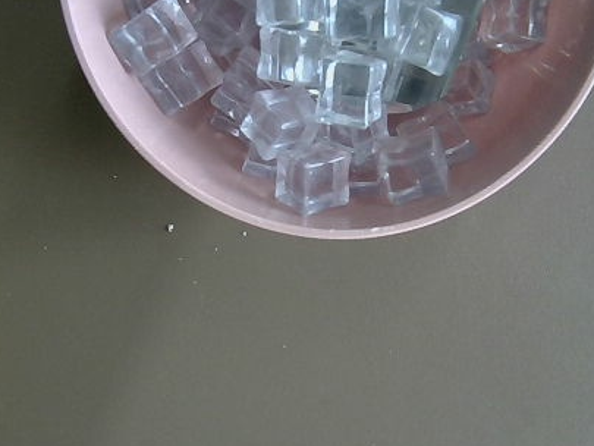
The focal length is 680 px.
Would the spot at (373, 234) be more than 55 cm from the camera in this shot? no
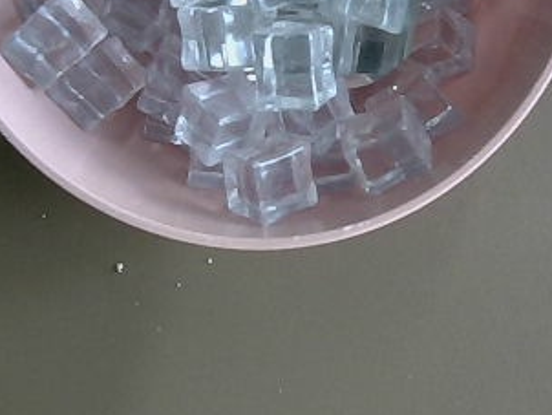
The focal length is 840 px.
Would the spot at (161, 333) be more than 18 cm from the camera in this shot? yes
